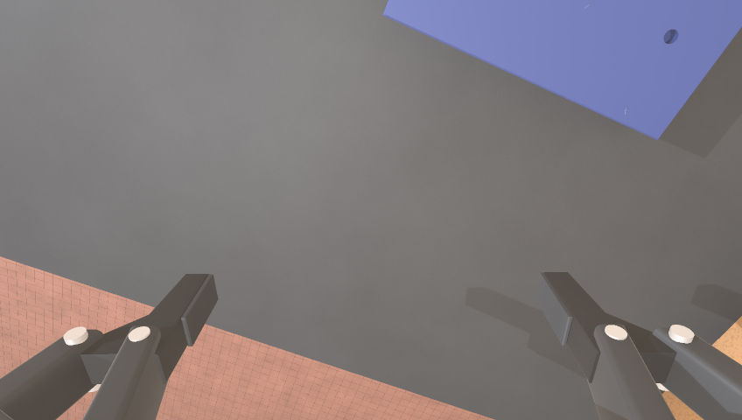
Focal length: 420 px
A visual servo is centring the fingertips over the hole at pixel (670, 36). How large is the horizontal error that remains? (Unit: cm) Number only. 11.0
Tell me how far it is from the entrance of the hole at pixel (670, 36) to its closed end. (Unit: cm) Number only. 0.4
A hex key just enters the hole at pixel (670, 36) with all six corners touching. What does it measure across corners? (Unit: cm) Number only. 0.4
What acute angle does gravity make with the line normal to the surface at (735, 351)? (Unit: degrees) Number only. 90
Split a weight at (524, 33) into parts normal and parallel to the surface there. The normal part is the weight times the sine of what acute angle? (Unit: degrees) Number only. 90
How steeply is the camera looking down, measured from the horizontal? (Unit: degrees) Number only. 65
